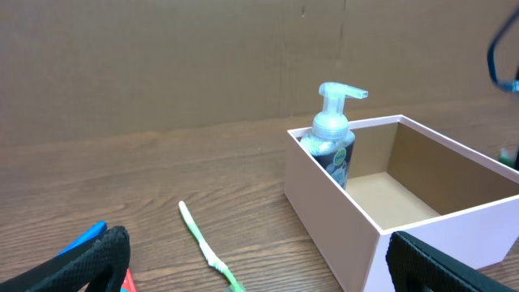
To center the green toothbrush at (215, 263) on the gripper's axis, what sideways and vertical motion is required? left by 47 millimetres, down by 159 millimetres
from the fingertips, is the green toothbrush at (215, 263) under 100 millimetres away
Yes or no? no
